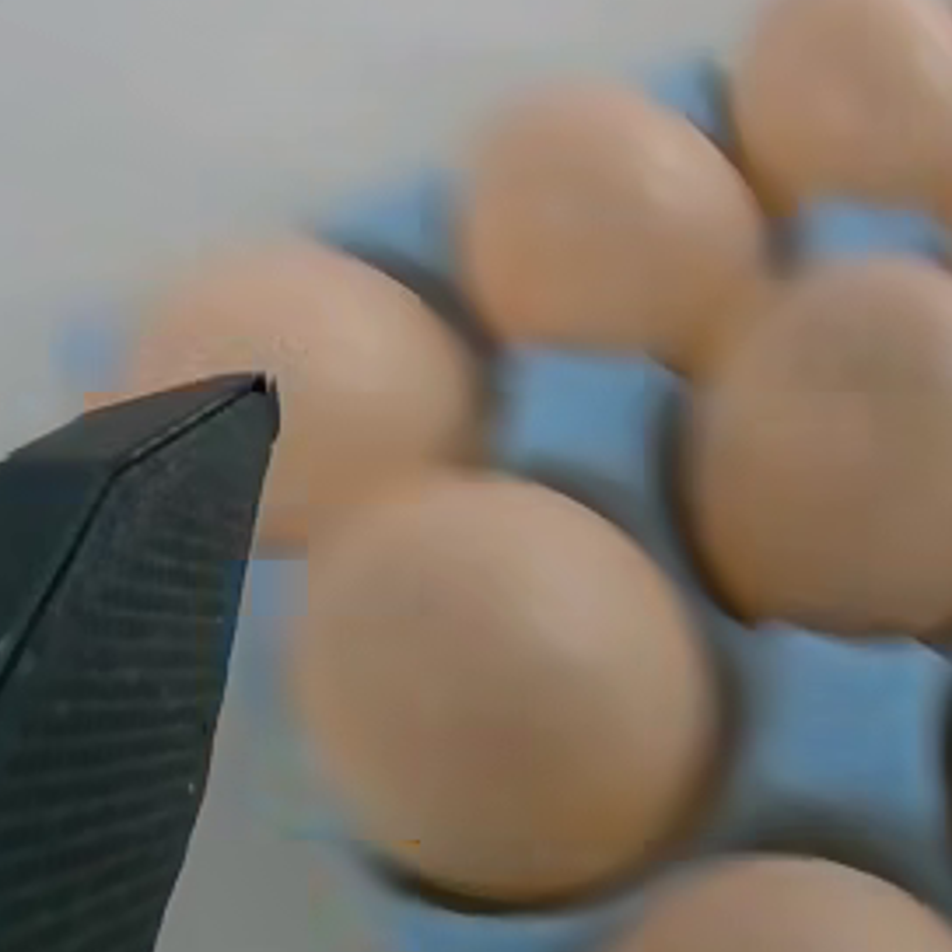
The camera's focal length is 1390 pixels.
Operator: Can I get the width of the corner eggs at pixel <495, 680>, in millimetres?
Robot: about 36 mm
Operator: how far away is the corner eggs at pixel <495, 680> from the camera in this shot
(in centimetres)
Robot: about 11.5 cm
